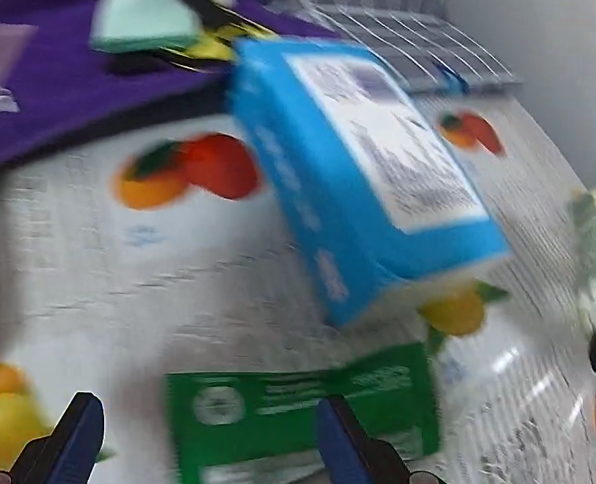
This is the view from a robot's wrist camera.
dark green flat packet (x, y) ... (x=298, y=419)
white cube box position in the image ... No white cube box in this image
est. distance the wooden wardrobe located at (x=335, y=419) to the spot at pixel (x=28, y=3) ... Not in frame
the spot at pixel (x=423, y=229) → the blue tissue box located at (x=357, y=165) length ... 38 mm
